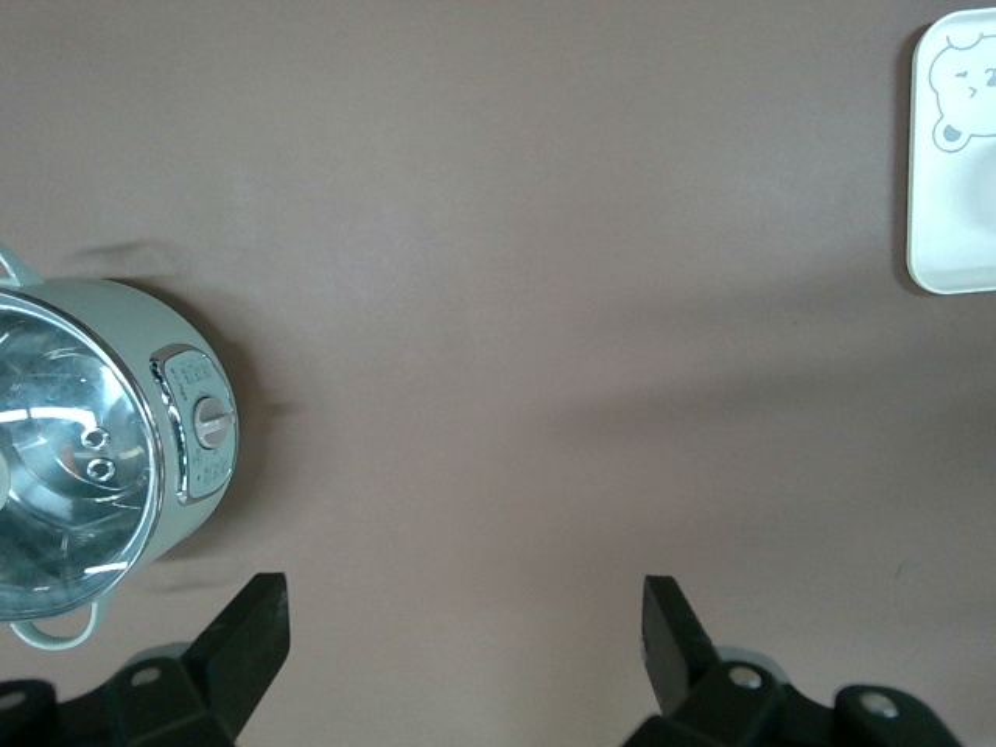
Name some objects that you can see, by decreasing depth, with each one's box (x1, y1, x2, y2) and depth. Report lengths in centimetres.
1. white plastic tray: [907, 8, 996, 294]; 50.9 cm
2. light green electric pot: [0, 246, 238, 651]; 49.6 cm

